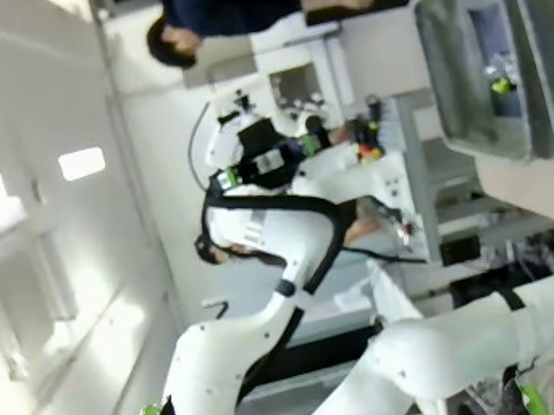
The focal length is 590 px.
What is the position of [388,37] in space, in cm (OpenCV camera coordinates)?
(89.6, -139.6, 464.5)

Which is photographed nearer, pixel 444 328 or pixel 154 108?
pixel 444 328

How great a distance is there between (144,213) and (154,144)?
0.704 m

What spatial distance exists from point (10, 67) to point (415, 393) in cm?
338.5

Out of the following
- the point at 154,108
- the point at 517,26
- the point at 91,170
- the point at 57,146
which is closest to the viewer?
the point at 517,26

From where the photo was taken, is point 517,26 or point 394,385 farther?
point 394,385

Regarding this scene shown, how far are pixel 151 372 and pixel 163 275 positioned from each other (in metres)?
1.446

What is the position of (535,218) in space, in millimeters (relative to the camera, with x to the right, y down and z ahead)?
(990, 32, 2122)

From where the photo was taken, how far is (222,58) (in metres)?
5.513

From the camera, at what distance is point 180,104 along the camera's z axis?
5.636 metres

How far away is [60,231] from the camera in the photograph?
11.380 feet

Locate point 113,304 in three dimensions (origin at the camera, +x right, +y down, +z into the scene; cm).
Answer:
(-113.5, 65.8, 395.4)

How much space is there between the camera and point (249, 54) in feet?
17.983

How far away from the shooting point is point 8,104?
10.540 ft

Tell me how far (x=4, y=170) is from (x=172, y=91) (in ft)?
9.374

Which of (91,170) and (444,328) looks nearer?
(444,328)

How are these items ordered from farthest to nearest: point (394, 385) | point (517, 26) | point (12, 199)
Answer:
point (12, 199), point (394, 385), point (517, 26)

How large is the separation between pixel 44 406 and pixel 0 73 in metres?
1.919

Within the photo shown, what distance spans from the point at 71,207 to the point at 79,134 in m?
0.839

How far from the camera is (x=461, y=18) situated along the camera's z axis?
0.810 meters

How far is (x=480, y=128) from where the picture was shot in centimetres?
84.0

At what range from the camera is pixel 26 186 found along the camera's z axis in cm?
318.1

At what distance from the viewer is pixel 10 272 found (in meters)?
2.647
